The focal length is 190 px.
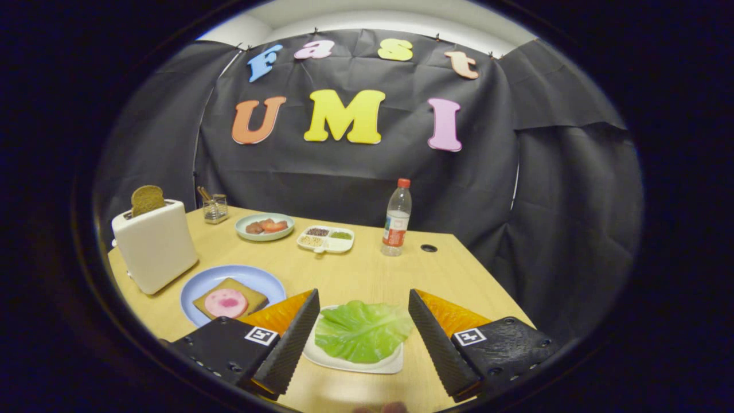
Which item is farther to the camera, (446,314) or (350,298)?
(350,298)

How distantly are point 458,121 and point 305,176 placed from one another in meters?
0.782

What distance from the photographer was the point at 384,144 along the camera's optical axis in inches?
30.46

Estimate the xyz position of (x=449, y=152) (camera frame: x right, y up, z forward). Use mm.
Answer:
(354, 301, 761)

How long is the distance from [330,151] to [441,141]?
0.505 meters

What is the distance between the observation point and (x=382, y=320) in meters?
0.199

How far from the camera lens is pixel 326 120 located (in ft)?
2.463

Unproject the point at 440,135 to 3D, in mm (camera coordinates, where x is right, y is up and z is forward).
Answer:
(307, 390, 734)

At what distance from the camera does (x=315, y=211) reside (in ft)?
2.792

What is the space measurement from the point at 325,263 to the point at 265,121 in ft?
2.791

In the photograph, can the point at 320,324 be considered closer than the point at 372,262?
Yes

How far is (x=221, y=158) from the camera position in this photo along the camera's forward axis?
0.727 metres

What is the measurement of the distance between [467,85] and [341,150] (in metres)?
0.778

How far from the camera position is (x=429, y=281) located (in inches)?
14.89

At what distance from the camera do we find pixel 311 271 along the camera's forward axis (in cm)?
38.7

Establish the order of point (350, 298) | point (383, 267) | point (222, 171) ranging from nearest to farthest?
1. point (350, 298)
2. point (383, 267)
3. point (222, 171)

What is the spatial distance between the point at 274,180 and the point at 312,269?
619 millimetres

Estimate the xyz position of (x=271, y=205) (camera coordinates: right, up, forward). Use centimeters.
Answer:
(-50.9, 2.8, 83.3)

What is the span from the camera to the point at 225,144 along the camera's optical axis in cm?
71.2

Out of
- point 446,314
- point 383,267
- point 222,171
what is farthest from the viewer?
point 222,171

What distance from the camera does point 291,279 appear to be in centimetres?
34.3

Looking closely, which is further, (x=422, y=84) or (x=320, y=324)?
(x=422, y=84)

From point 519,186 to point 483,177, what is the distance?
211mm
